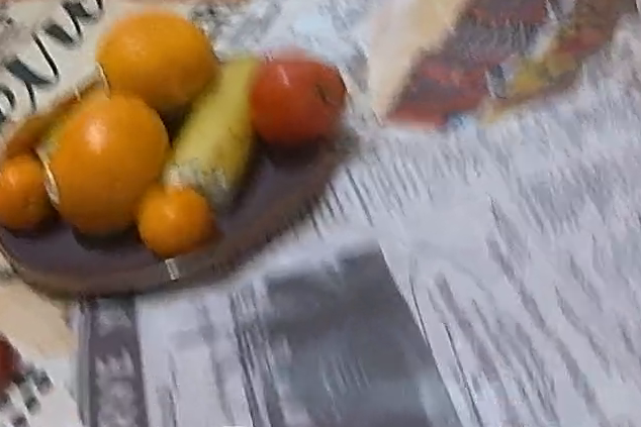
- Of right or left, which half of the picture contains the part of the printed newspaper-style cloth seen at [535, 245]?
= right
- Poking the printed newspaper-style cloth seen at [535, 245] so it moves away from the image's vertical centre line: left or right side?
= left
